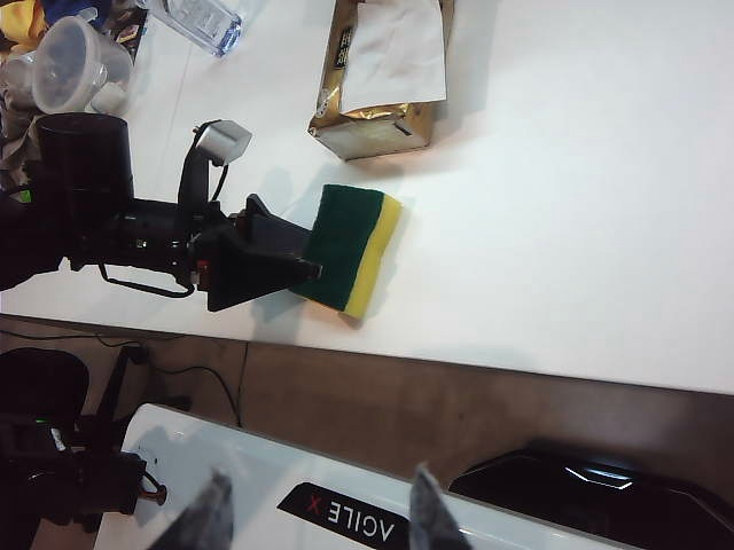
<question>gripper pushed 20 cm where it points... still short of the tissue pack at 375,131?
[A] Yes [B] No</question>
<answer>A</answer>
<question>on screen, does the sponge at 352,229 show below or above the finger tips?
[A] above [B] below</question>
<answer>A</answer>
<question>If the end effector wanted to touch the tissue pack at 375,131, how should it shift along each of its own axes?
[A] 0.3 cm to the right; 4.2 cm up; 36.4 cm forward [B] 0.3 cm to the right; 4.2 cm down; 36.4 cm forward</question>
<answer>B</answer>
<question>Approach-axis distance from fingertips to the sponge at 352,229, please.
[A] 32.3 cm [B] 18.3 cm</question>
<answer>A</answer>
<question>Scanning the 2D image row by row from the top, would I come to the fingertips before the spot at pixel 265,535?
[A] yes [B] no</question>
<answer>A</answer>
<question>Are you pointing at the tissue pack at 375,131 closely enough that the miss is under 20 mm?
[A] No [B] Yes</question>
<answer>A</answer>
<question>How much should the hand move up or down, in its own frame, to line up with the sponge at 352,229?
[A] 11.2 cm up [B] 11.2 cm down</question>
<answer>B</answer>
